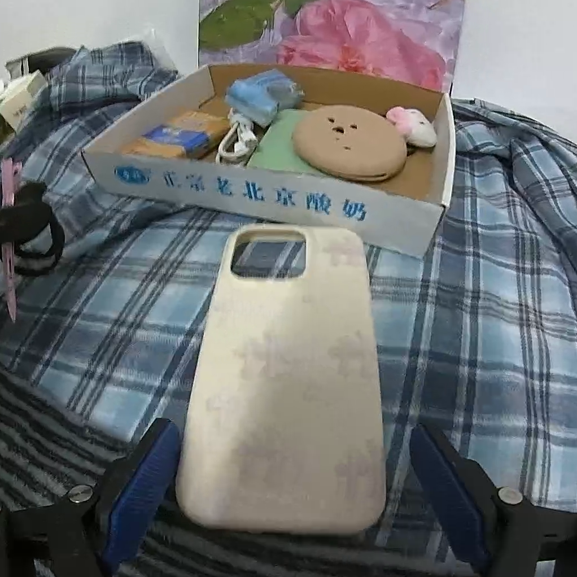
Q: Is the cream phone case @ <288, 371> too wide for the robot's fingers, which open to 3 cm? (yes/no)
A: Yes.
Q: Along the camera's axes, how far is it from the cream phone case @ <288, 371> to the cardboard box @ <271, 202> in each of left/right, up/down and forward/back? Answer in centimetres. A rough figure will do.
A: left: 1, then up: 9, then forward: 5
